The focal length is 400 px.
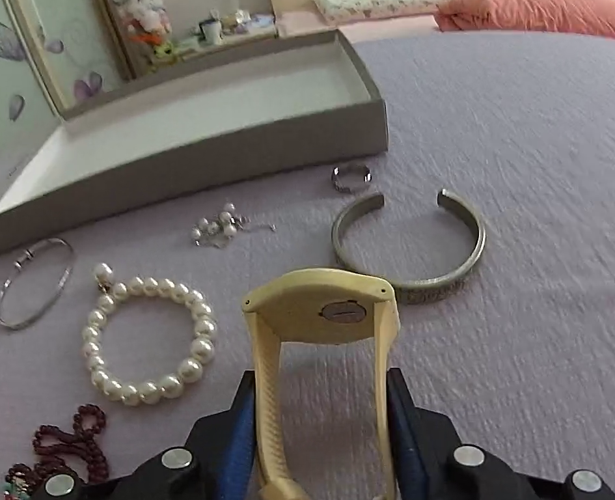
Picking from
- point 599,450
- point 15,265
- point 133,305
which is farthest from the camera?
point 15,265

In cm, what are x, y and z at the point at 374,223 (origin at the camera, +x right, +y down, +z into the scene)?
(3.2, -1.3, 19.1)

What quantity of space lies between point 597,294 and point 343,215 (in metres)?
0.122

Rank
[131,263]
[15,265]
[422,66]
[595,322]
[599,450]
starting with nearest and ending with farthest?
[599,450]
[595,322]
[131,263]
[15,265]
[422,66]

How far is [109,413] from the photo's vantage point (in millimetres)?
142

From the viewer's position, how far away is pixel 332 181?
0.221 m

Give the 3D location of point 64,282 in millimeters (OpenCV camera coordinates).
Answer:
(-147, 17, 210)

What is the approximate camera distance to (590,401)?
0.107m

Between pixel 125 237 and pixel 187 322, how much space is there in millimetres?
91

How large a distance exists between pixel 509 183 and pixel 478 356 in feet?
0.356

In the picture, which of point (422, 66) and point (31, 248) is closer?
point (31, 248)

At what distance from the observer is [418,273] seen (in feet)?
0.535

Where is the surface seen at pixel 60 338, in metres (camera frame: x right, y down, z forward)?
(-0.130, 0.044, 0.178)

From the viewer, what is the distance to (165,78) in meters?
0.380

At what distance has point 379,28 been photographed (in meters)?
1.462

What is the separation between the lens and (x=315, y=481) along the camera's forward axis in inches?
4.39

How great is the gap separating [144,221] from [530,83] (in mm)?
321

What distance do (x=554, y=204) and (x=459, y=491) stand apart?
167 mm

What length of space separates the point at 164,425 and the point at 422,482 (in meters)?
0.106

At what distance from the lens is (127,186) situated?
23.0 centimetres

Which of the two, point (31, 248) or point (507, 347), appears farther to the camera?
point (31, 248)

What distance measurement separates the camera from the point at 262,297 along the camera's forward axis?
119 millimetres

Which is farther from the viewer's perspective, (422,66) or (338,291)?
(422,66)
